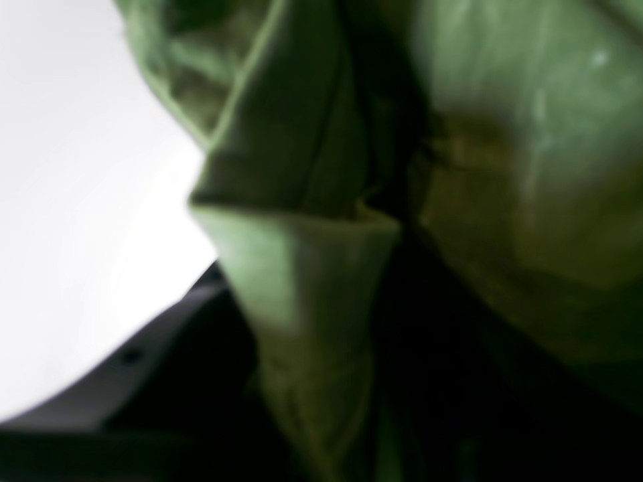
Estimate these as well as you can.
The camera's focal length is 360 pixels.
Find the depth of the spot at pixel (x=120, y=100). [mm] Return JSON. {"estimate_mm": 167}
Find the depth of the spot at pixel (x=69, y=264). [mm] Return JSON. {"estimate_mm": 207}
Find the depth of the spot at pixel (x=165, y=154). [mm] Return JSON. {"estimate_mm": 164}
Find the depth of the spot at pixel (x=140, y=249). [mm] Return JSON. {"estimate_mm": 182}
